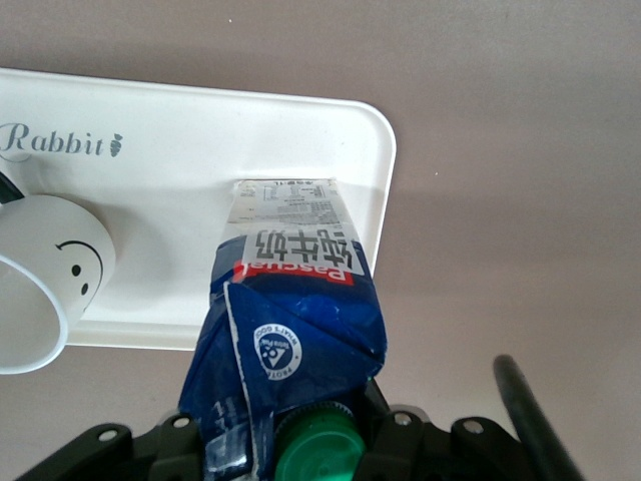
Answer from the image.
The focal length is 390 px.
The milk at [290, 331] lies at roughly 4.6 inches from the camera.
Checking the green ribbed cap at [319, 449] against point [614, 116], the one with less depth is the green ribbed cap at [319, 449].
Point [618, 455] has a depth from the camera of 18.6 inches.
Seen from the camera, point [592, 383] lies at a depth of 16.2 inches.
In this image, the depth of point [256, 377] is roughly 4.3 inches.
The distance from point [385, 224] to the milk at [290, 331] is 8.1 inches.
